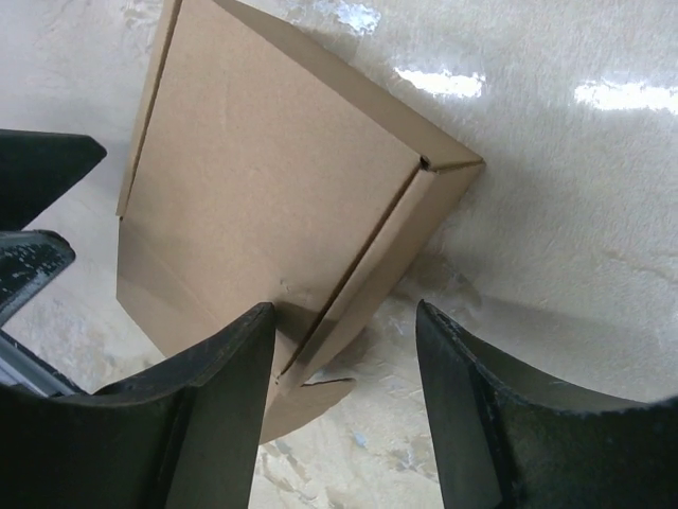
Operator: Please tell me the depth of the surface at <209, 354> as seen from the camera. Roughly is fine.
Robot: The surface at <209, 354> has a depth from the camera of 10 cm.
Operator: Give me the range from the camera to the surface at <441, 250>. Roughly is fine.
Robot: The distance from the camera to the surface at <441, 250> is 17 cm.
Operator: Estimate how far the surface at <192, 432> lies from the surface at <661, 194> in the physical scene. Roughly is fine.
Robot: The straight-line distance between the surface at <661, 194> and the surface at <192, 432> is 15 cm.
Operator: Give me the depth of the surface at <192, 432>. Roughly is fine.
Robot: From the viewpoint of this photo, the surface at <192, 432> is 7 cm away.
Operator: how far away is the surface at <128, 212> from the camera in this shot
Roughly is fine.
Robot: From the viewpoint of this photo, the surface at <128, 212> is 18 cm away.
